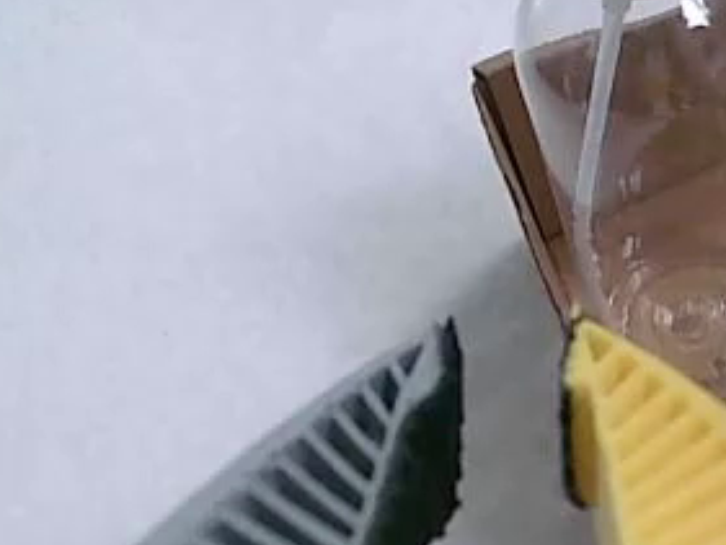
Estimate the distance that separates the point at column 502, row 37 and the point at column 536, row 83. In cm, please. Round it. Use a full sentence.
The Euclidean distance from the point at column 502, row 37 to the point at column 536, row 83 measures 13 cm.

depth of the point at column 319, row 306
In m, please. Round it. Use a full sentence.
From the lens, the point at column 319, row 306 is about 0.26 m away.

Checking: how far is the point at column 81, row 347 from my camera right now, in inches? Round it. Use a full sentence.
The point at column 81, row 347 has a depth from the camera of 11 in.

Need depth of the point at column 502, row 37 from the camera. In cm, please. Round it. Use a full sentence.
The point at column 502, row 37 appears at a camera distance of 29 cm.

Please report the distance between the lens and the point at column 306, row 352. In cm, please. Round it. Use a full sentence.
From where the picture was taken, the point at column 306, row 352 is about 26 cm away.

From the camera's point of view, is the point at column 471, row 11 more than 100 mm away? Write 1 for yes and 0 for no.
1

